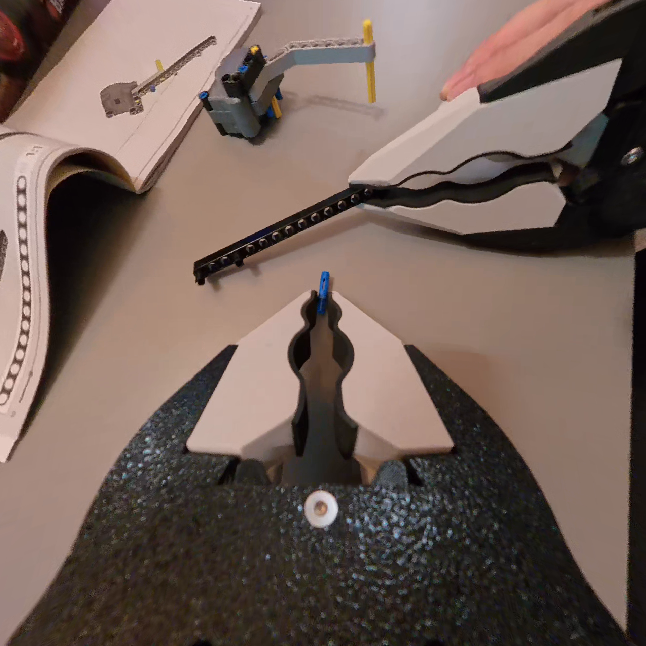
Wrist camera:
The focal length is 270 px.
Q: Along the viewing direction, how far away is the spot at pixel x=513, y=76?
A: 3.8 inches
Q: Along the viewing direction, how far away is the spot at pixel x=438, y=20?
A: 8.6 inches
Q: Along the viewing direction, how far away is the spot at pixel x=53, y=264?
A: 6.6 inches
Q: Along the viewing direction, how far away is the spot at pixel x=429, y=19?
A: 8.6 inches
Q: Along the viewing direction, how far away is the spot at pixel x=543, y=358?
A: 5.8 inches
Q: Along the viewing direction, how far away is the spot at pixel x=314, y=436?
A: 5.5 inches
